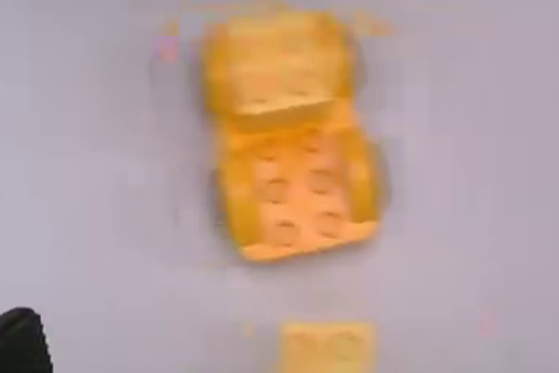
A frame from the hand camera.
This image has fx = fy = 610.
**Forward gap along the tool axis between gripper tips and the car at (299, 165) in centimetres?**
About 12.3 cm along the axis.

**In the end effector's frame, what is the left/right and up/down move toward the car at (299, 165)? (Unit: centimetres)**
It's 1.6 cm to the left and 4.1 cm down in the gripper's frame.

